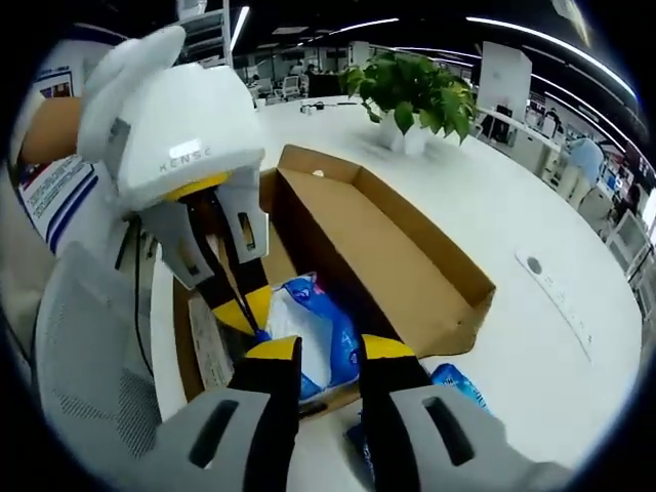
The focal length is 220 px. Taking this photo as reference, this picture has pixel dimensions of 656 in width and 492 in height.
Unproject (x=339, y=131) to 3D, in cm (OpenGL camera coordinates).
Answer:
(3.8, 38.8, -68.7)

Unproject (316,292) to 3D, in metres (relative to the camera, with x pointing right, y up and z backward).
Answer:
(-0.012, -0.047, -0.197)

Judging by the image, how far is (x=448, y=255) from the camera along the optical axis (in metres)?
0.243

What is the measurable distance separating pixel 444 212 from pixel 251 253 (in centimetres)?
34.8

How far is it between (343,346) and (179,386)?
0.201 meters

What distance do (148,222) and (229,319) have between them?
0.292 feet

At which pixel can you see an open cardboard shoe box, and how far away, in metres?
[308,231], 0.237 metres

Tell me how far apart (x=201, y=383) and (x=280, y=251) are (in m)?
0.208

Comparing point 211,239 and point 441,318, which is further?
point 211,239

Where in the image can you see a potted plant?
(410, 92)

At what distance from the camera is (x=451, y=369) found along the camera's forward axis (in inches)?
5.73

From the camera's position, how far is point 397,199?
12.20 inches

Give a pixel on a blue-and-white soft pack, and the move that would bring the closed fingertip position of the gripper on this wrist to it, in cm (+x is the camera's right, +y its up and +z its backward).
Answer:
[313,328], offset (-2.5, -1.7, -4.5)

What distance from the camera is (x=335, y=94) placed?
234.2cm

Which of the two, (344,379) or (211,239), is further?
(211,239)

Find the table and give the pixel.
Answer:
[533, 215]

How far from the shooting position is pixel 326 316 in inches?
7.05

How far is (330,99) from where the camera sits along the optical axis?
1.234 m

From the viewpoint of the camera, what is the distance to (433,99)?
1.236ft

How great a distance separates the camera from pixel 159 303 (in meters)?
0.238

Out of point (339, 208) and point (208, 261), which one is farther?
point (339, 208)
